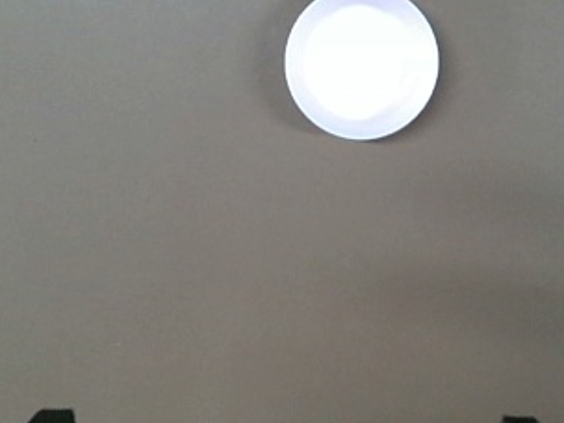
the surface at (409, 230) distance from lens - 24 inches
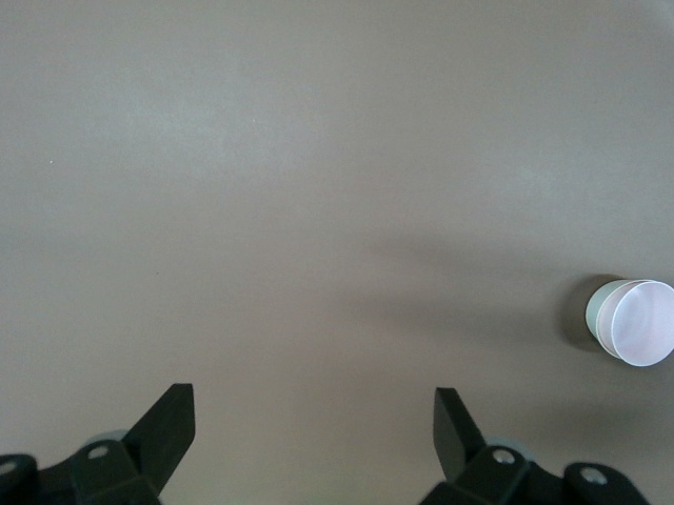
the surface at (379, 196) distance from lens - 23 inches
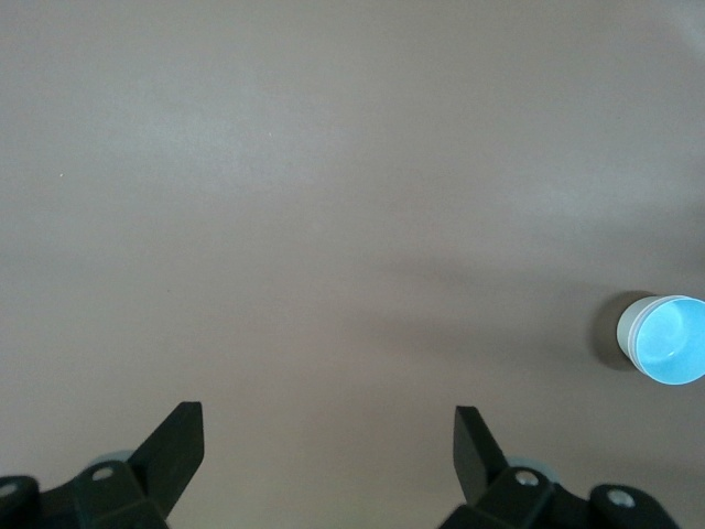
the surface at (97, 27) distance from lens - 21 inches
